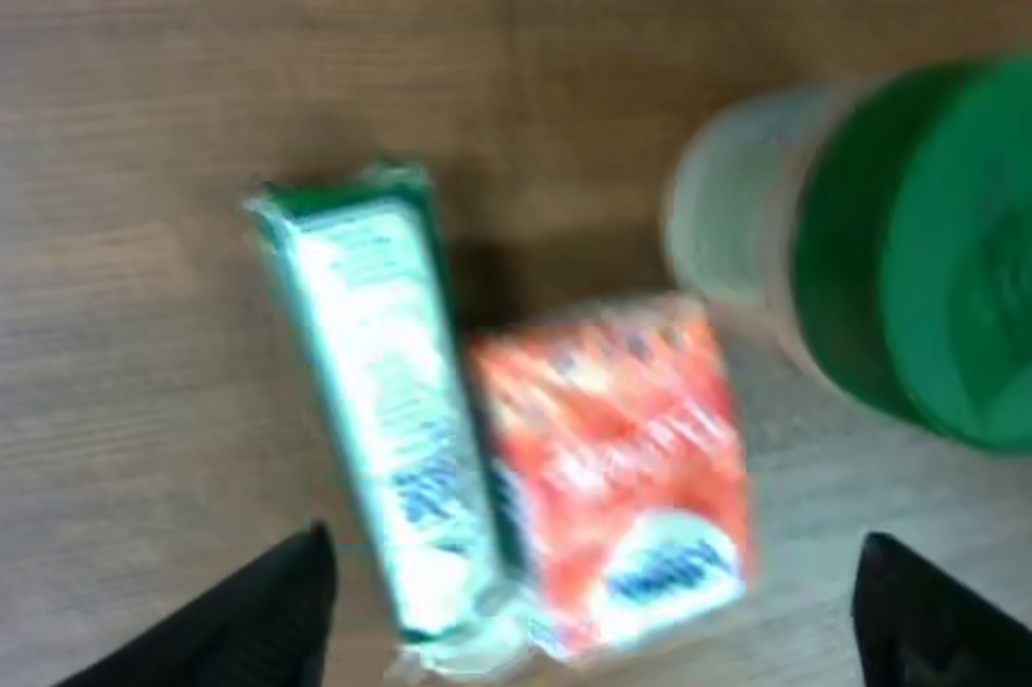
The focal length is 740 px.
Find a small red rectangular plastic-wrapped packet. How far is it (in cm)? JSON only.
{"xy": [613, 468], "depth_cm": 15.3}
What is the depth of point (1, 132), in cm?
14.1
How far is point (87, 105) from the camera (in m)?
0.144
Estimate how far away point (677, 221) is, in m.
0.177
